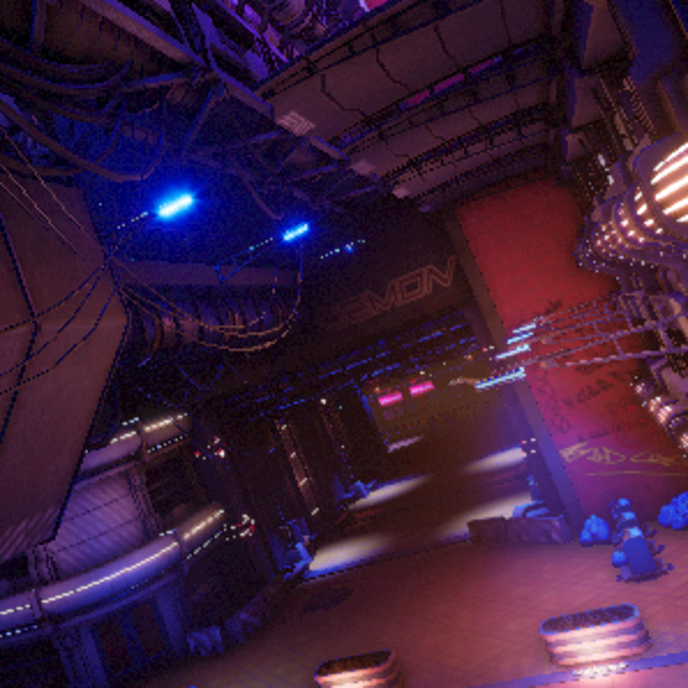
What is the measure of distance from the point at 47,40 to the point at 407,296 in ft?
74.7

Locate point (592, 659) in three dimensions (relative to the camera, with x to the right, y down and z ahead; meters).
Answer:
(5.54, 7.38, 19.19)

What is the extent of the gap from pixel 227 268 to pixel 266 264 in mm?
8656

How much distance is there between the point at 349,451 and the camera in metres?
53.2

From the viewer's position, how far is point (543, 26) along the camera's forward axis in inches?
495

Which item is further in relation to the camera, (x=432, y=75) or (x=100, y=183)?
(x=100, y=183)

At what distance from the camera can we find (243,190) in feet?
108

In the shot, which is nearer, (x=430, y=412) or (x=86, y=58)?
(x=86, y=58)

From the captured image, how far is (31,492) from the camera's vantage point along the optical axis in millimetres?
12690

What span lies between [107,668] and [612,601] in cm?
1771

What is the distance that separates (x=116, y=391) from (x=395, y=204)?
52.0 ft

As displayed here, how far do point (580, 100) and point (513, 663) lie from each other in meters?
13.7

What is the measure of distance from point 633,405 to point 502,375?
17.7 meters

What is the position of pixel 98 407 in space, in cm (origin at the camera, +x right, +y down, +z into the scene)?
(-481, 124, 1373)

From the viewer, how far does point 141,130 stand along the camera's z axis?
13437 millimetres

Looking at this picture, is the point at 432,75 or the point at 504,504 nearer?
the point at 432,75

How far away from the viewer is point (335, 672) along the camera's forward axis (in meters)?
21.0

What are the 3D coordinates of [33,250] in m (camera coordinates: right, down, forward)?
(-5.11, -1.54, 11.34)

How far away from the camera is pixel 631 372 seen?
27735 mm

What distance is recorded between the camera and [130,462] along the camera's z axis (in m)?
28.6

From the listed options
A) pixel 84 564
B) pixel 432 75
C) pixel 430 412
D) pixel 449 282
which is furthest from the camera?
pixel 430 412

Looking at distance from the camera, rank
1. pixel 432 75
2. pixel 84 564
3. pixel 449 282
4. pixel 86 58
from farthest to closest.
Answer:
pixel 449 282
pixel 84 564
pixel 432 75
pixel 86 58

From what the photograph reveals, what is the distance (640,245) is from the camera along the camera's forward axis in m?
11.5
